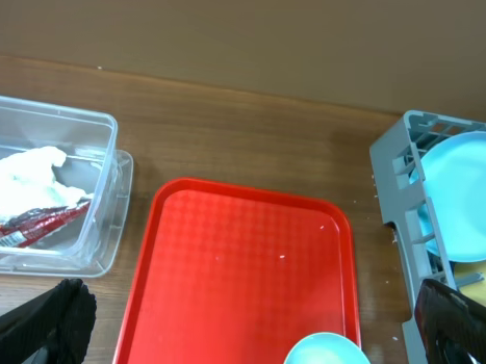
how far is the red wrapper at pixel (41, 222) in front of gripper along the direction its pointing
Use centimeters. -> Around 25.5 cm.
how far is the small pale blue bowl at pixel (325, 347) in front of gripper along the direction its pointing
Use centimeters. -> Around 21.1 cm.
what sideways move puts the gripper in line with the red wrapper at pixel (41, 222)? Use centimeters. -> Left: 25.0 cm.
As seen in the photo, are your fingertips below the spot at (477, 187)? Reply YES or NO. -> YES.
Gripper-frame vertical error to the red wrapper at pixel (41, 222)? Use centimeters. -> Down: 14.6 cm.
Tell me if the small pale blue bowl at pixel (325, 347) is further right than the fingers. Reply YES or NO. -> YES.
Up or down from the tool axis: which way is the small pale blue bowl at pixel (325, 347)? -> Down.
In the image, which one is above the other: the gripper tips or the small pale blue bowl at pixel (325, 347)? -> The gripper tips.
